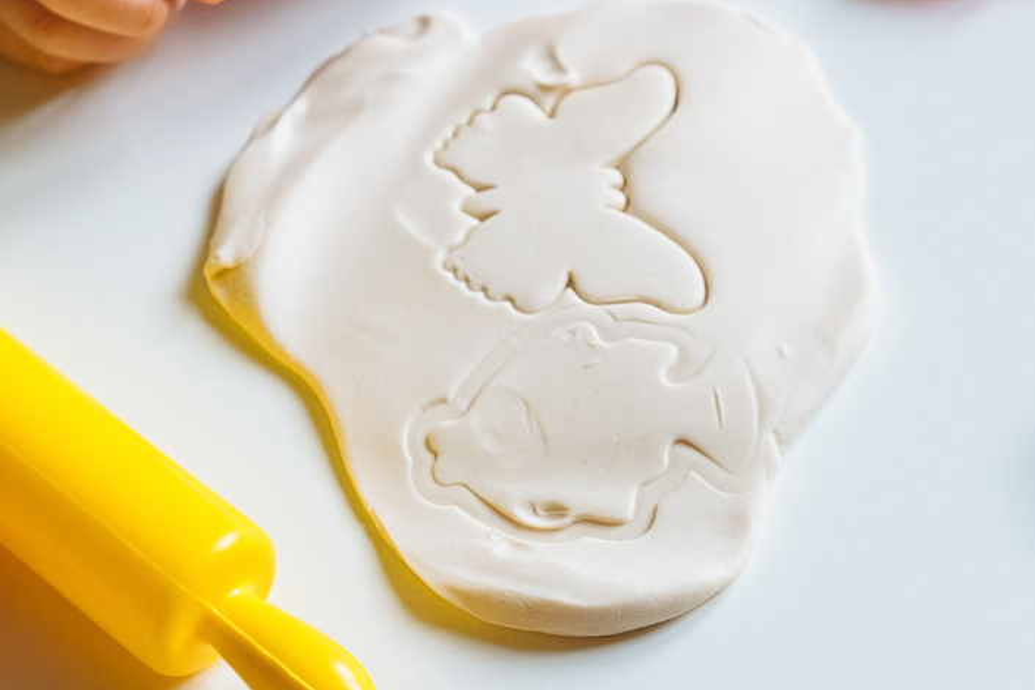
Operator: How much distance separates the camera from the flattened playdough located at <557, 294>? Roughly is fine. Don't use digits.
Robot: forty-seven centimetres
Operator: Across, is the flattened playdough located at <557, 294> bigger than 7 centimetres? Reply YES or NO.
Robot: YES
